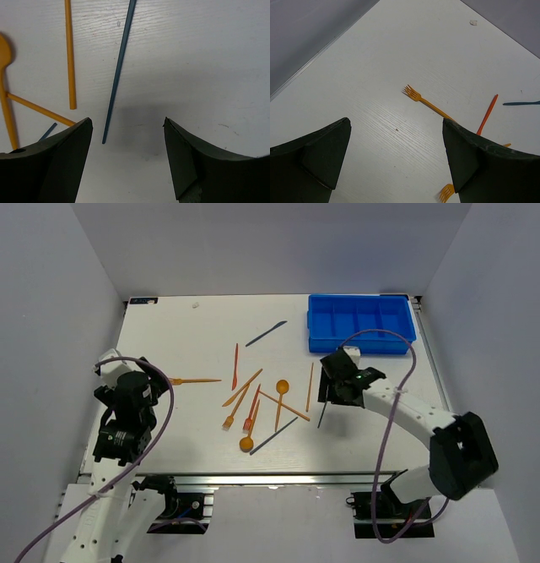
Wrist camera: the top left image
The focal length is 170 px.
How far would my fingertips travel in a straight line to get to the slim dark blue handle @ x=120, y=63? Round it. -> 8 cm
